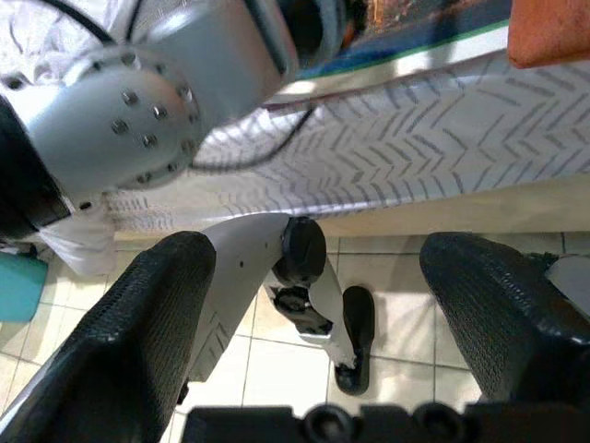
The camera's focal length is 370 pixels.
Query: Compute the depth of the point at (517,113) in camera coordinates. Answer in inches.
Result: 10.2
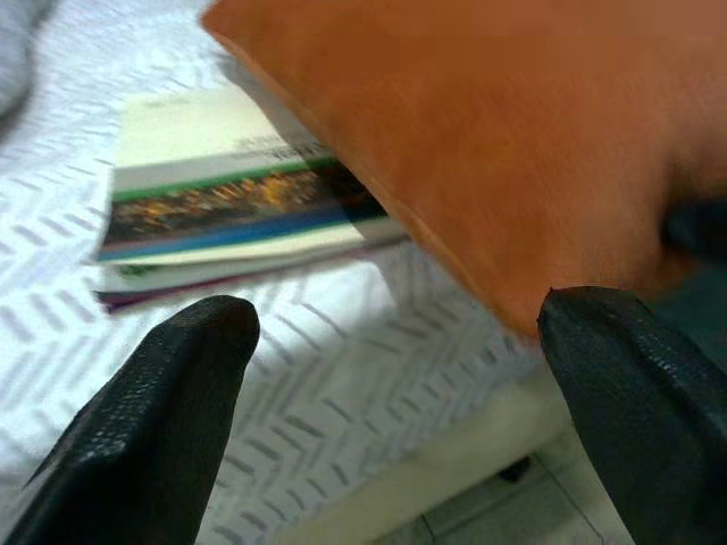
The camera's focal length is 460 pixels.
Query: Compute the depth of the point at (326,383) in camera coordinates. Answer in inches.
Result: 9.8
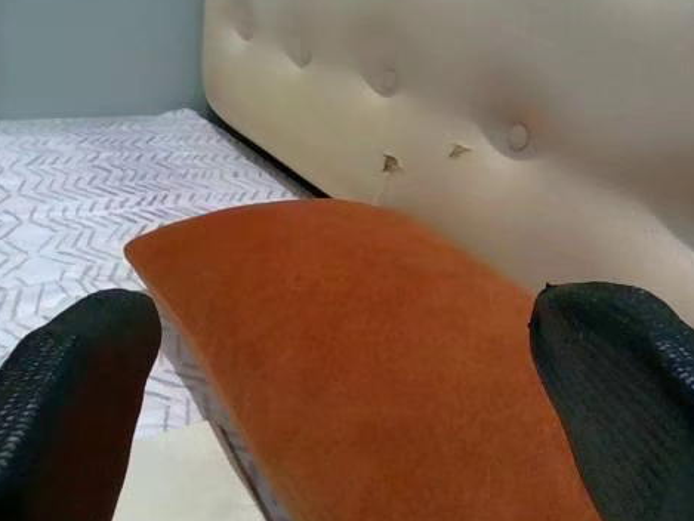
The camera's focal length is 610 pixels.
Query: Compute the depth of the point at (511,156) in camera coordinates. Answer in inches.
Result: 18.2
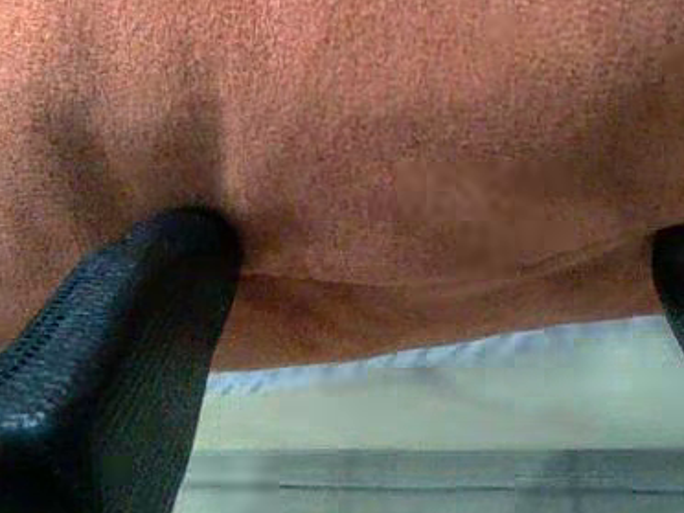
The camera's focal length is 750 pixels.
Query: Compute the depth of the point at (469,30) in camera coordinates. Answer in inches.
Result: 2.9
